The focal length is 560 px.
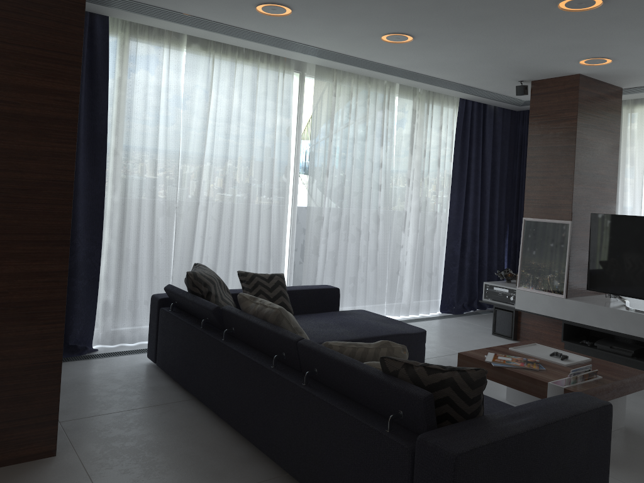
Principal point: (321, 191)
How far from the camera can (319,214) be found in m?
5.45

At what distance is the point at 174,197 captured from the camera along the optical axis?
4.65 m

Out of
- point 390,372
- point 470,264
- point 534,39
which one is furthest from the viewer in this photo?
point 470,264

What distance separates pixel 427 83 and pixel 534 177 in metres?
1.46

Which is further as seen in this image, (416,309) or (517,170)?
(517,170)

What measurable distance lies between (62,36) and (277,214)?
2.95m

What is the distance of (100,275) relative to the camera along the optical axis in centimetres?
435

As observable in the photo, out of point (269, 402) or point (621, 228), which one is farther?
point (621, 228)

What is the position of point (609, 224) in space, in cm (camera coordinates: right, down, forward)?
(254, 29, 492)

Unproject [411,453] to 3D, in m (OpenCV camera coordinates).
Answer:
(0.31, 0.90, 1.91)

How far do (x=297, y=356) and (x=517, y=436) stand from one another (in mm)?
1062

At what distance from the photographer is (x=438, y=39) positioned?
14.0 feet

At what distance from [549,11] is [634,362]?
2952 millimetres

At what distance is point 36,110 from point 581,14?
3.22 metres

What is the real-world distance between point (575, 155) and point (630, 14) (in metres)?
1.78

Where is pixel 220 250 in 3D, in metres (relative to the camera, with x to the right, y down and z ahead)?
(-0.90, 0.52, 4.93)

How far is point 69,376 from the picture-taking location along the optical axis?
367 cm

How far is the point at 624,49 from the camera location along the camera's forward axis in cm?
426

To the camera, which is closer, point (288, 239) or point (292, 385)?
point (292, 385)

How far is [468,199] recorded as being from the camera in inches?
265

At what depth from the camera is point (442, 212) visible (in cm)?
656

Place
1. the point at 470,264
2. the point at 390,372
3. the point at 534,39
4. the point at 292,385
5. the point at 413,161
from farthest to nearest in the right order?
the point at 470,264 → the point at 413,161 → the point at 534,39 → the point at 292,385 → the point at 390,372

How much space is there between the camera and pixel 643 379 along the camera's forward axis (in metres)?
3.35
